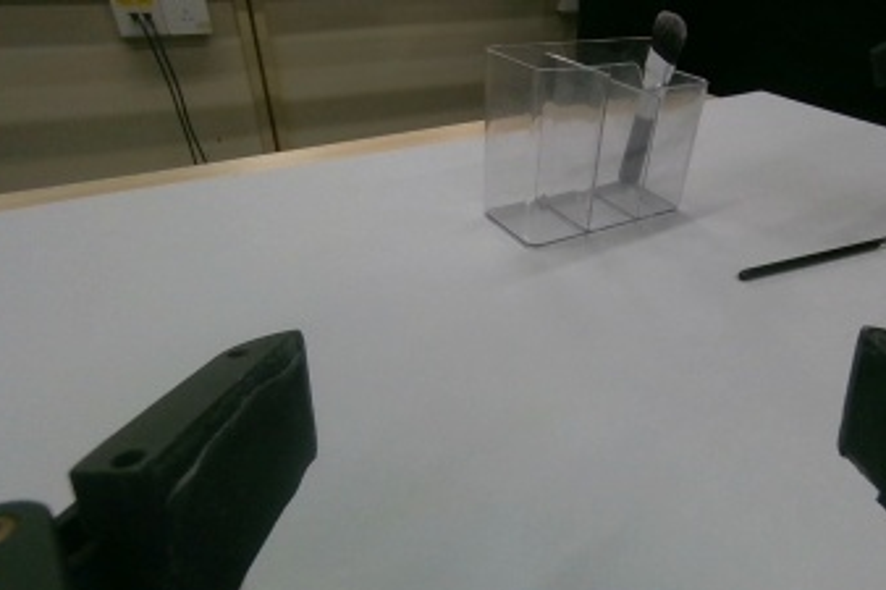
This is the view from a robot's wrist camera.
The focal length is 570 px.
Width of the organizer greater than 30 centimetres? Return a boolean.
False
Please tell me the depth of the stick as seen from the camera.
I'd estimate 34.0 centimetres.
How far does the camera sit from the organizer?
The organizer sits about 31.2 centimetres away.
